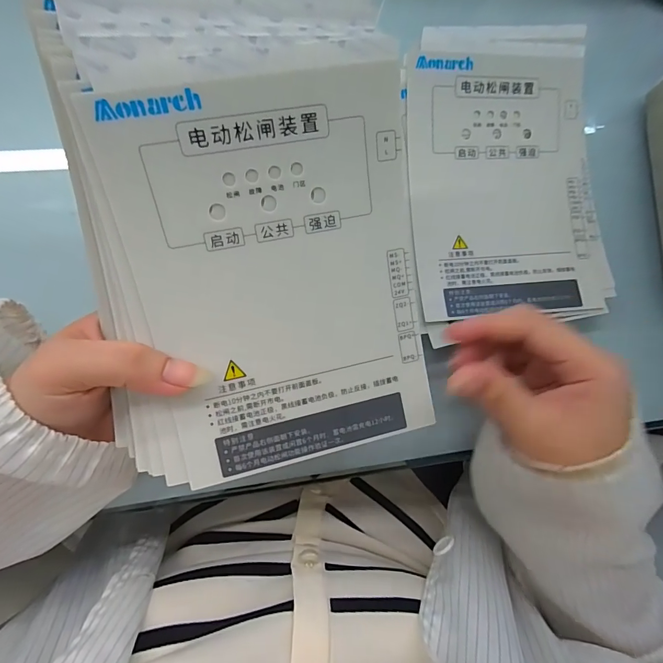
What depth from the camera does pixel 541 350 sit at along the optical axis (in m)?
0.209

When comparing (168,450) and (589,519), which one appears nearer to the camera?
(168,450)

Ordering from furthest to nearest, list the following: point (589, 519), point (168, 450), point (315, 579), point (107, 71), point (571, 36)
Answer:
point (571, 36) > point (315, 579) > point (589, 519) > point (168, 450) > point (107, 71)

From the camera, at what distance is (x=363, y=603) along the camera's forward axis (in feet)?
0.754

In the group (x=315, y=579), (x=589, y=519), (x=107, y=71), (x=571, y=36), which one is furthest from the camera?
(x=571, y=36)

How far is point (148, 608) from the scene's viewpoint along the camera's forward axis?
8.93 inches

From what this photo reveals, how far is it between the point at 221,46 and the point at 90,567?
33.3 centimetres

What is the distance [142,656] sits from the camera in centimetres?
19.9

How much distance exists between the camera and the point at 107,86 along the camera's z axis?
150 millimetres

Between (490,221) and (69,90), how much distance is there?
0.809 feet

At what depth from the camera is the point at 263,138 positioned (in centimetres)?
17.1

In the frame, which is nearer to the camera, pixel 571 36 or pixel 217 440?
pixel 217 440

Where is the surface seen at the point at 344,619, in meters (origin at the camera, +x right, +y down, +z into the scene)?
(0.007, 0.160, 0.221)

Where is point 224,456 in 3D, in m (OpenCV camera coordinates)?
(-0.053, 0.062, 0.199)

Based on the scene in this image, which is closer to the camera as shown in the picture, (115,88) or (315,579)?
(115,88)

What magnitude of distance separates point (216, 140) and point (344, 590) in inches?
9.85

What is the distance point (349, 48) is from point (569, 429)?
203mm

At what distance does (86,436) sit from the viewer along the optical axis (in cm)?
18.9

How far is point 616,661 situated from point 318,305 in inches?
10.33

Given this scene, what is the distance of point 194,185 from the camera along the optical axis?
17.2 centimetres

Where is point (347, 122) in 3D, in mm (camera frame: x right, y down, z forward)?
(7, -92, 175)

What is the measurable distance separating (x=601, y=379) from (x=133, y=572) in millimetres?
291

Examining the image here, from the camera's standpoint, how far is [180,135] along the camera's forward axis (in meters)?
0.163
